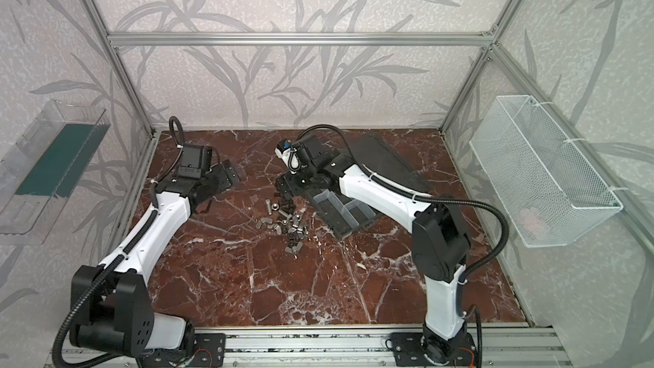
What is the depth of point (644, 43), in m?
0.59
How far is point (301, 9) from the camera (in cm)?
92.1
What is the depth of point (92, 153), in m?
0.74
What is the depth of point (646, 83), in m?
0.59
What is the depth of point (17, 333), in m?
0.67
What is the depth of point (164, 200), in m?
0.57
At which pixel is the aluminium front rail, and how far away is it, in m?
(242, 351), 0.766 m
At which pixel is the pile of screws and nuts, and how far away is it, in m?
(284, 220), 0.969 m
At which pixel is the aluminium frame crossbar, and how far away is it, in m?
(132, 37), 0.962 m
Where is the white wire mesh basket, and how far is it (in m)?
(562, 205), 0.615 m
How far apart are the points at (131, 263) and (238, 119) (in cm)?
86.2
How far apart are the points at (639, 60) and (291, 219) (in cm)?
85.2
